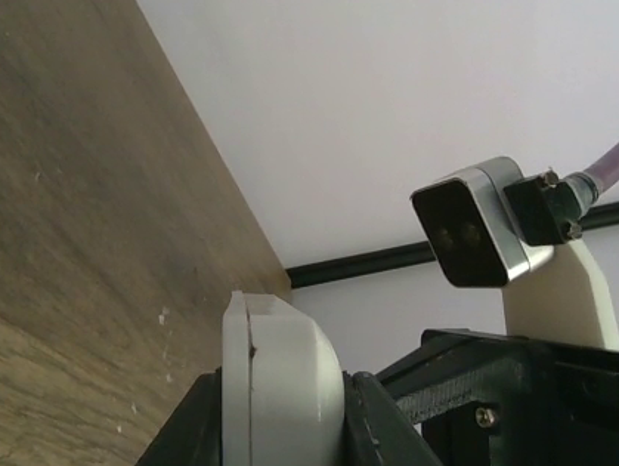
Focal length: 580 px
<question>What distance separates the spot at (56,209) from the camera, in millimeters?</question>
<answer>approx. 325 mm</answer>
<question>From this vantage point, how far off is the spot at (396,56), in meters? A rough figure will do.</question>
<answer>approx. 0.67 m</answer>
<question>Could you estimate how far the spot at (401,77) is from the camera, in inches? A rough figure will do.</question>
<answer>approx. 28 in</answer>
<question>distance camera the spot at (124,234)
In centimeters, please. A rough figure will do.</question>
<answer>approx. 41 cm</answer>
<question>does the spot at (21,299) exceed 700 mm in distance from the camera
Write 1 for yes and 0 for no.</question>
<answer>0</answer>
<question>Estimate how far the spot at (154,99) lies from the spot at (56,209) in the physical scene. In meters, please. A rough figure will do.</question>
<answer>approx. 0.23 m</answer>
